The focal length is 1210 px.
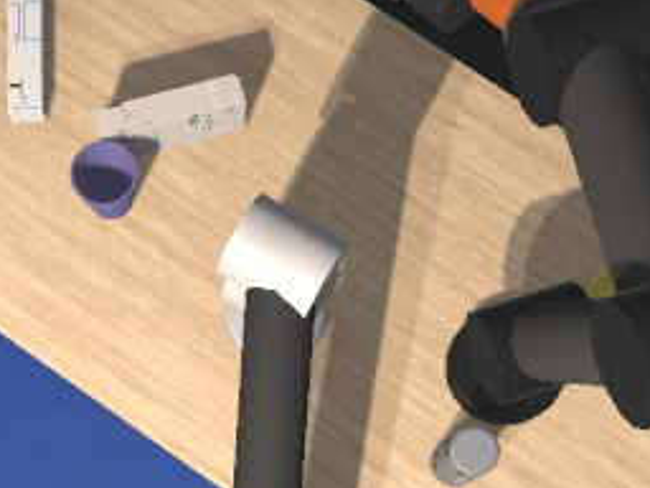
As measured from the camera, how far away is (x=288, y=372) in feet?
3.742

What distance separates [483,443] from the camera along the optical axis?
50.07 inches

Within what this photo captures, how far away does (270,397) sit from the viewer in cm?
113.8

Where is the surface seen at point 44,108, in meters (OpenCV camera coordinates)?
(-0.339, -0.163, 1.462)

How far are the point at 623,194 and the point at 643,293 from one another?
10.6cm

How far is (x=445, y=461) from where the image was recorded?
51.18 inches

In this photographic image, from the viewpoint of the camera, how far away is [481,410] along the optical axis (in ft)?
4.535

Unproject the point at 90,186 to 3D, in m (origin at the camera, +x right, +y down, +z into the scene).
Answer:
(-0.281, -0.068, 1.443)

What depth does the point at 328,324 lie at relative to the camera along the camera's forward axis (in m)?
1.433

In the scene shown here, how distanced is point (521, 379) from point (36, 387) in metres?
1.191

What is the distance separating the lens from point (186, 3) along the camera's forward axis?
5.036 ft

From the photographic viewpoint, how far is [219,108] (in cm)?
140.9

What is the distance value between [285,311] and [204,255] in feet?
1.082

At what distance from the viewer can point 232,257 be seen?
113.6cm

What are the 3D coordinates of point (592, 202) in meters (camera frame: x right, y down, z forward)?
(0.216, -0.032, 1.008)
